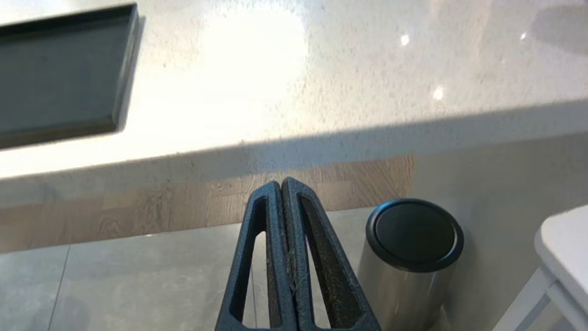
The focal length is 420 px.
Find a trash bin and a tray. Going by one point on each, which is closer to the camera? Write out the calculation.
Trash bin: at (414, 233), depth ≈ 90.2 cm
Tray: at (15, 84), depth ≈ 45.3 cm
Depths: 45.3 < 90.2
Closer: tray
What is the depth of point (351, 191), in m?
1.39
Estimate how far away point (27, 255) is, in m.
1.37
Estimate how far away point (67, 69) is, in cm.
46.2
